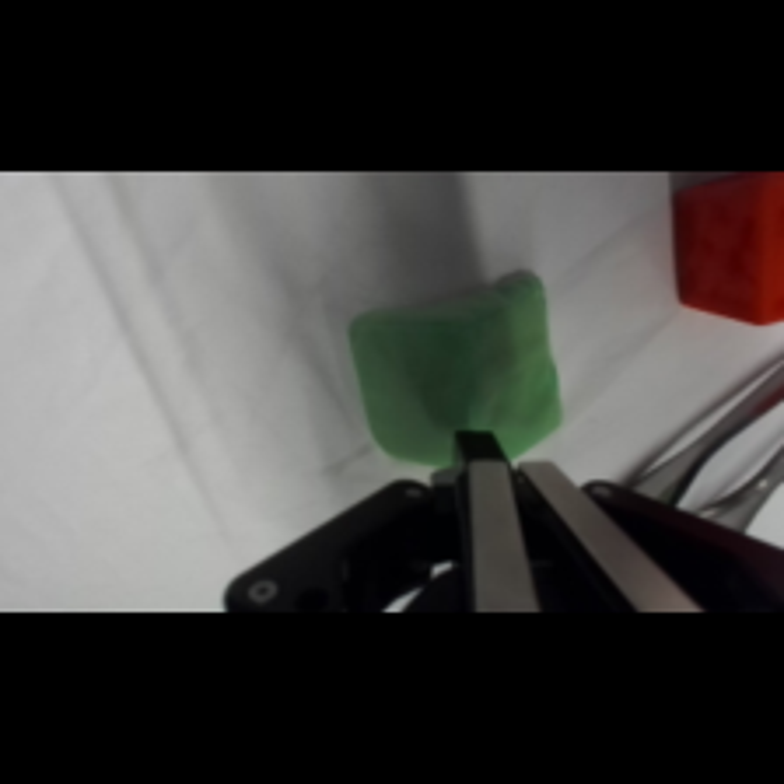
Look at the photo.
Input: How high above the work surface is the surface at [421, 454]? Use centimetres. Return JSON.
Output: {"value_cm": 3.3}
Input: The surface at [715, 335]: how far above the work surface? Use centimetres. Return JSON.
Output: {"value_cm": 0.0}
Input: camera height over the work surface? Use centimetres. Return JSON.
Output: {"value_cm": 21.4}
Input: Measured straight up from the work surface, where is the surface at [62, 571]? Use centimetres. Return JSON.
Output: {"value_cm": 0.0}
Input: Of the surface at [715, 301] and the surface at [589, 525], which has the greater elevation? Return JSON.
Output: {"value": "surface at [589, 525]"}
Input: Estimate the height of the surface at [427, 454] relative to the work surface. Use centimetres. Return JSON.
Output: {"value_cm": 3.5}
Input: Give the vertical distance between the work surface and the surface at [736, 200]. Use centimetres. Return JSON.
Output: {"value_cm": 3.5}
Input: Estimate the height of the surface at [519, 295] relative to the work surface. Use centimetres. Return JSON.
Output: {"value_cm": 1.8}
